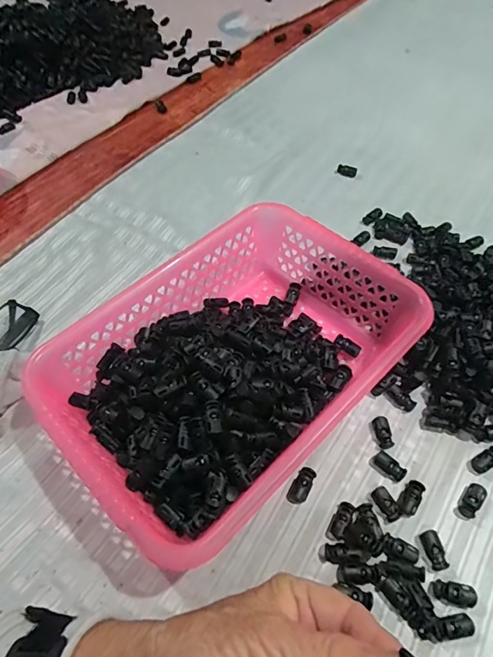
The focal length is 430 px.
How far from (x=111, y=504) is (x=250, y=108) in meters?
0.654

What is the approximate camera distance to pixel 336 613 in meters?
0.211

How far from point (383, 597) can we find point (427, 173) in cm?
52.6

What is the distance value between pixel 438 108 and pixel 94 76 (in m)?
0.616

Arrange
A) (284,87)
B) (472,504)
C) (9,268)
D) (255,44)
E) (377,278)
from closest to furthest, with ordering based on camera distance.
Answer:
(472,504)
(377,278)
(9,268)
(284,87)
(255,44)

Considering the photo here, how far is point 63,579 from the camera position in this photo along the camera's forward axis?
0.327 metres

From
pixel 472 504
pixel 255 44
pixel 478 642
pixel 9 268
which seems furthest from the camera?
pixel 255 44

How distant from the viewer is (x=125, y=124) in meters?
0.727

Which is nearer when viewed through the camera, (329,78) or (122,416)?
(122,416)

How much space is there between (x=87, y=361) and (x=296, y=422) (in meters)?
0.192

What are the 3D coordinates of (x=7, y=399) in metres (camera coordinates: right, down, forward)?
(-0.225, 0.067, 0.406)

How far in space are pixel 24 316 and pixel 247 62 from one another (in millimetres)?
665

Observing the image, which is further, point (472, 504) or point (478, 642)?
point (472, 504)

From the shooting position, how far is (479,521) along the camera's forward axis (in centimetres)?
34.2

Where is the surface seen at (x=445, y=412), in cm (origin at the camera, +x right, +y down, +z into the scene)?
(17.6, 7.4, 38.1)

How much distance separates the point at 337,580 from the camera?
32.1cm

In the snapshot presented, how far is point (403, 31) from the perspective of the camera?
0.906m

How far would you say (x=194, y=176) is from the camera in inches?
23.86

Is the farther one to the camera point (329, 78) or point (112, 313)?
point (329, 78)

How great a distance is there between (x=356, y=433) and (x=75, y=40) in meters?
0.873

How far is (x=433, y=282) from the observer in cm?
46.4

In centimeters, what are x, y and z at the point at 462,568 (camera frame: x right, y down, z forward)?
(16.2, 18.0, 32.3)

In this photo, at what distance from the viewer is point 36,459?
0.383 m
